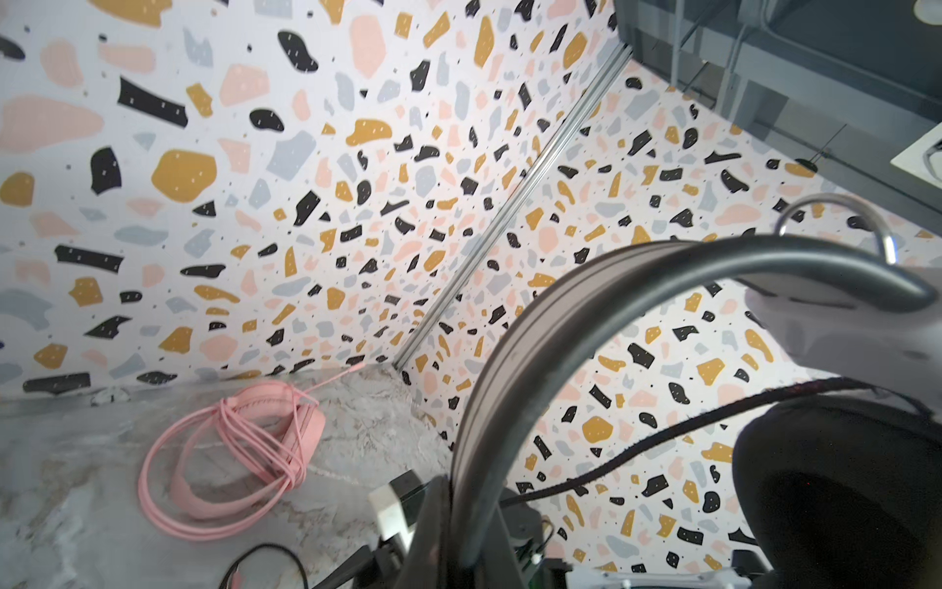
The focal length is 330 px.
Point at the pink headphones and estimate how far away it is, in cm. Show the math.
Location: (276, 459)
Opposite edges: (234, 396), (281, 496)
Size in pixels = √((281 - 234)² + (496 - 396)²) = 110 px
Actual size ≈ 15.7 cm
Depth = focal length · actual size / size in pixels = 330 · 15.7 / 110 = 47.1 cm
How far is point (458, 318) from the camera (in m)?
0.94
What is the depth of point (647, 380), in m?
0.73
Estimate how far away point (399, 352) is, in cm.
99.7
